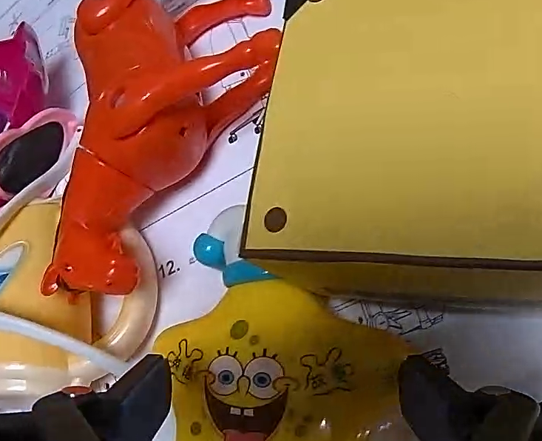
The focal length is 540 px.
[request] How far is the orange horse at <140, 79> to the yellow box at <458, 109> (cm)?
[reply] Somewhere around 11.6 cm.
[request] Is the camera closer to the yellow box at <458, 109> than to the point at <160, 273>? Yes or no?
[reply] yes
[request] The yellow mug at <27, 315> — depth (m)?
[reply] The camera is 0.210 m from the yellow mug at <27, 315>.
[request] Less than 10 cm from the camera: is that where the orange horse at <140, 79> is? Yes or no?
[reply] no
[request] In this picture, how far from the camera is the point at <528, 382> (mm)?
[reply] About 155 mm.
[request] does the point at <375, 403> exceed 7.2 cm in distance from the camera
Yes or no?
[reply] yes
